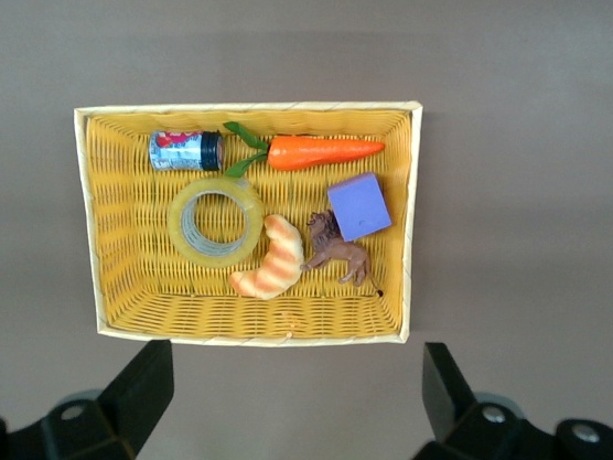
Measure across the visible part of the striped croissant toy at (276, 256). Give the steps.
Real span ≈ 10.7 cm
Opposite edges: (252, 297), (295, 227)
Span in pixels = √((295 − 252)² + (297 − 227)²) = 82 px
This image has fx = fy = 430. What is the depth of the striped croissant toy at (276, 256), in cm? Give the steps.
Distance = focal length × real span ÷ span in pixels = 430 × 10.7 ÷ 82 = 56.1 cm
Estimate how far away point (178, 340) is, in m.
0.52
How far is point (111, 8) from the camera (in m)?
0.52
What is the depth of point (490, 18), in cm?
51.9
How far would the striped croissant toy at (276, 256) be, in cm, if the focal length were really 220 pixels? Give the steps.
Distance = focal length × real span ÷ span in pixels = 220 × 10.7 ÷ 82 = 28.7 cm
